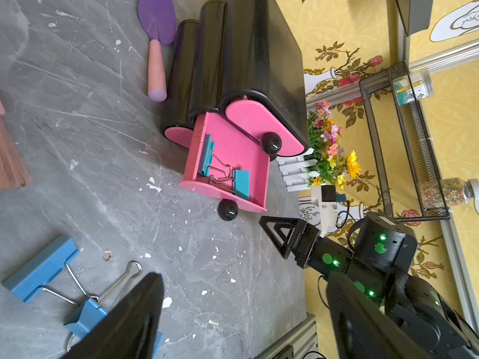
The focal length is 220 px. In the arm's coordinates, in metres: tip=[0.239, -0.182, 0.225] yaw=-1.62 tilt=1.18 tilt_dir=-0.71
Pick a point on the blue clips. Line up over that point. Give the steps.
Blue clips: pixel (40, 269)
Spot straight below the gripper: (59, 264)
Gap right in the picture ~ -0.015 m
Gap up in the picture ~ -0.003 m
Picture right, in the arm's axes = (cos(yaw), sin(yaw)) = (cos(-1.62), sin(-1.62)) = (-0.049, -0.999)
Picture up, in the arm's axes = (-sin(yaw), cos(yaw)) = (0.999, -0.049)
Move = gap right * picture right + gap up * picture up = -0.015 * (-0.049, -0.999) + (-0.003) * (0.999, -0.049) = (-0.002, 0.015) m
Goal = tip + move = (0.239, -0.182) + (-0.002, 0.015) = (0.237, -0.167) m
Distance to move = sqrt((-0.002)**2 + 0.015**2) = 0.015 m
Already lined up (within 0.02 m)? 0.015 < 0.02, so yes
